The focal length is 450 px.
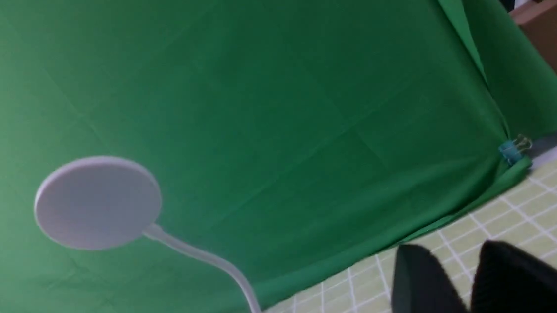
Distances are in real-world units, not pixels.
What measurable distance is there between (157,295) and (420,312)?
721 mm

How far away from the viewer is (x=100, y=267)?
722mm

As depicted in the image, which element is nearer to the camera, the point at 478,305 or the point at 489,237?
the point at 478,305

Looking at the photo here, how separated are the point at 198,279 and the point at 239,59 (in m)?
0.355

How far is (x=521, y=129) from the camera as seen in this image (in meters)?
0.661

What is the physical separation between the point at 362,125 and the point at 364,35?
123 mm

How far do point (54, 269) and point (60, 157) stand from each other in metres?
0.189

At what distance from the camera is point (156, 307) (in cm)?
74.8

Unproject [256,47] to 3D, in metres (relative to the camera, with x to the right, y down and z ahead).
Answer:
(-0.030, -0.148, 0.611)

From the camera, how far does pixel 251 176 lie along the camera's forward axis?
0.662 m

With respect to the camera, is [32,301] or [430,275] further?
[32,301]

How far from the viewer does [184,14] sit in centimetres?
60.0

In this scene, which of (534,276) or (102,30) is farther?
(102,30)

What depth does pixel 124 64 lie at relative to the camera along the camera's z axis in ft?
2.036

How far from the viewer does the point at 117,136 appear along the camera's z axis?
0.648 metres

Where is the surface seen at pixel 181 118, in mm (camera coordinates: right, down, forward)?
(-137, -54, 640)

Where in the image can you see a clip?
(513, 148)

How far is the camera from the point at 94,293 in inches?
29.20
